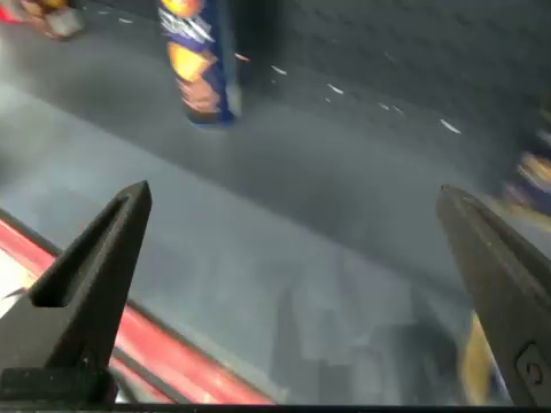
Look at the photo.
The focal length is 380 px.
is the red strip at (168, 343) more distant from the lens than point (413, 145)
Nope.
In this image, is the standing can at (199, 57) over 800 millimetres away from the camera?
Nope.
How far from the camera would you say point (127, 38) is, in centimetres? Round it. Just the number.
52
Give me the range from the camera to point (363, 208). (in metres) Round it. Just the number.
0.36
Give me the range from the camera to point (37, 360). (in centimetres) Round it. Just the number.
6
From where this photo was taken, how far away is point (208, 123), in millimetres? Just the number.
420
